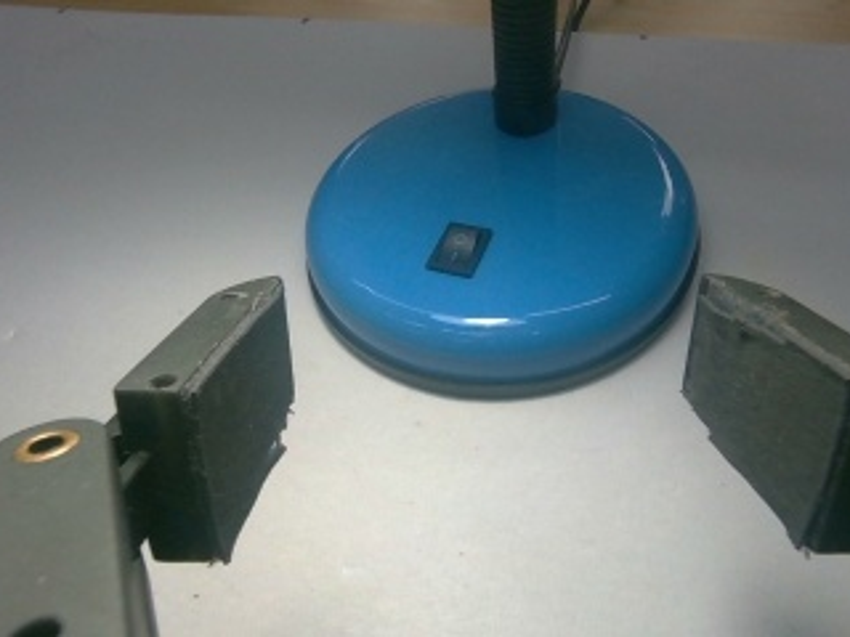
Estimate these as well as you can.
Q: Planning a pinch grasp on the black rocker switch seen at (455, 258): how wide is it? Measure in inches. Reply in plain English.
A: It's about 0.6 inches across.
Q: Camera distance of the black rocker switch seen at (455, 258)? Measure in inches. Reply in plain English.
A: Roughly 7.3 inches from the viewpoint.
